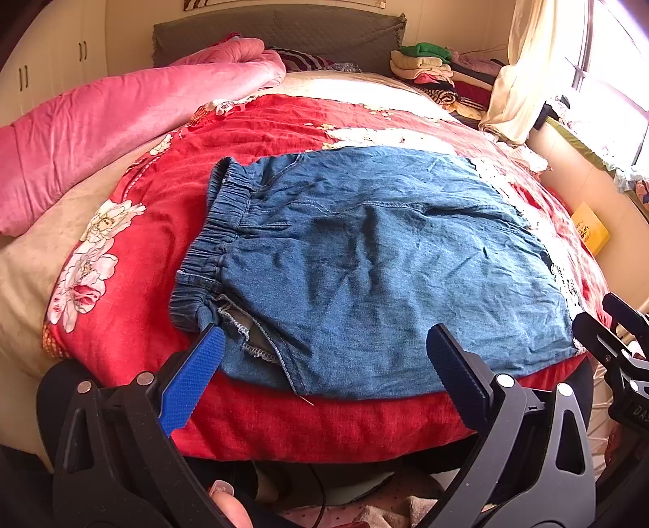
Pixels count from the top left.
Please determine how far apart point column 400, row 206 and the red floral bedspread near column 170, row 195 are. Answer in cm. Just the number.
29.2

Where along the depth axis is point column 435, row 397, counting from the camera? Answer in cm. Just the number.
16.7

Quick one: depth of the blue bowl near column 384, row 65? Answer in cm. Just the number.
Not visible.

